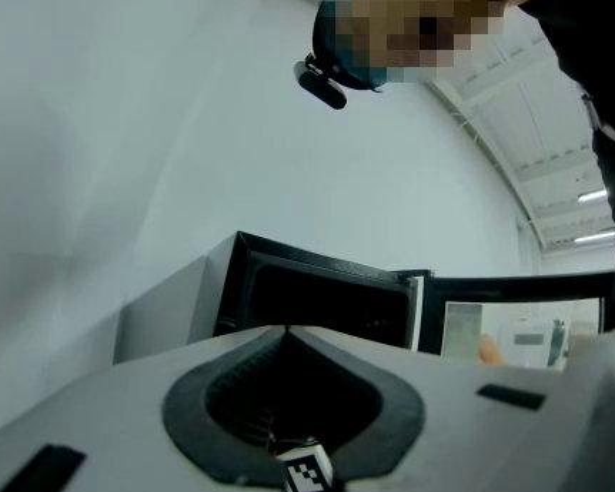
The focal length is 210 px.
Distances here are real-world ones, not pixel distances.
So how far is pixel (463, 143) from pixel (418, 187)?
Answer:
50.0 in
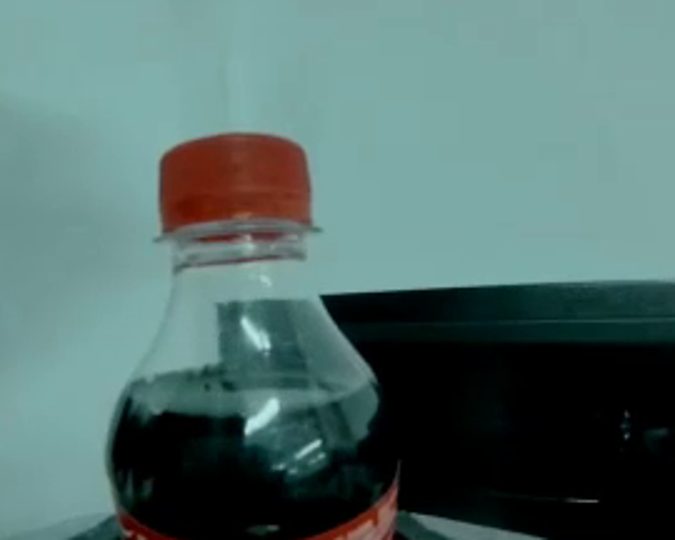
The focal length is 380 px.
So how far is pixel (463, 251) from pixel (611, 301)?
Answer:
13.4 in
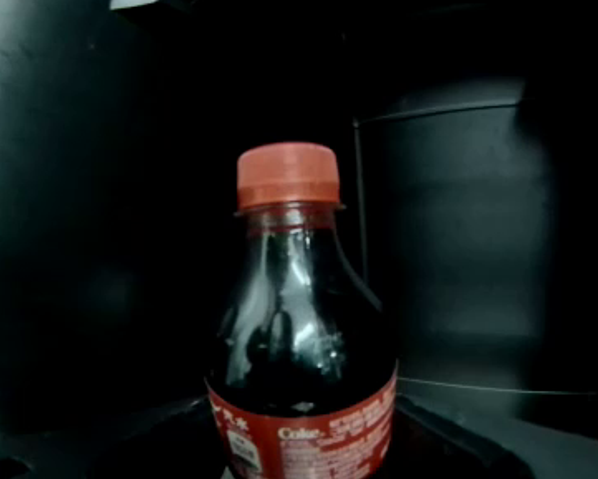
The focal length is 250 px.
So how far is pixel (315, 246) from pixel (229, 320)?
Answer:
1.3 in
